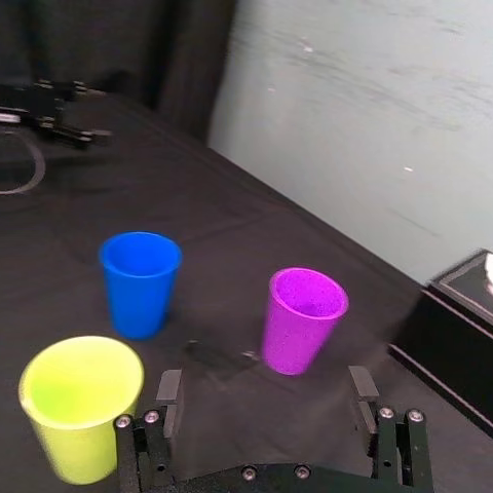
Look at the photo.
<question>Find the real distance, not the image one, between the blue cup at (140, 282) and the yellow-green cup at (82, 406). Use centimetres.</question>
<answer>The distance is about 9.6 centimetres.</answer>
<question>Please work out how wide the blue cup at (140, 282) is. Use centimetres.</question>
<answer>Something like 5.6 centimetres.</answer>
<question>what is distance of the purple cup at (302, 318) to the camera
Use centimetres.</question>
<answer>The depth is 31.4 centimetres.</answer>
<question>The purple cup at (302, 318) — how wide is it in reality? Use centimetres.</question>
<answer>5.6 centimetres or so.</answer>
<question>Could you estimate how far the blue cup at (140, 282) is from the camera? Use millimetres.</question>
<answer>316 millimetres, roughly.</answer>
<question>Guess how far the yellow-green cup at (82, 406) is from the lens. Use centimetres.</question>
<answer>About 27.4 centimetres.</answer>
